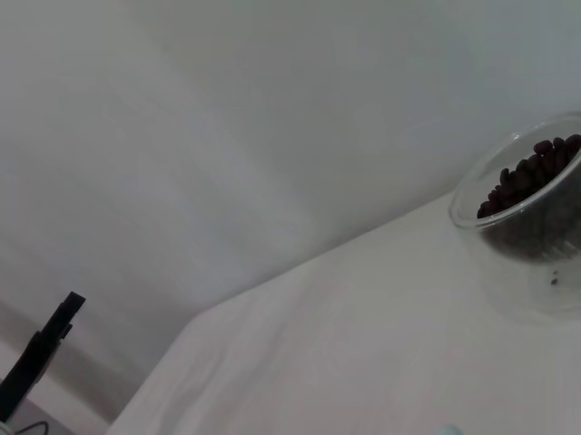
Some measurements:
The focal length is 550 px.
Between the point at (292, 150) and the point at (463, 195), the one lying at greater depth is the point at (292, 150).
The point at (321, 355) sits 45.7 centimetres from the camera.
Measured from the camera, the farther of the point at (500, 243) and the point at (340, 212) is the point at (340, 212).
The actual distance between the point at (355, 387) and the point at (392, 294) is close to 9.0 centimetres.
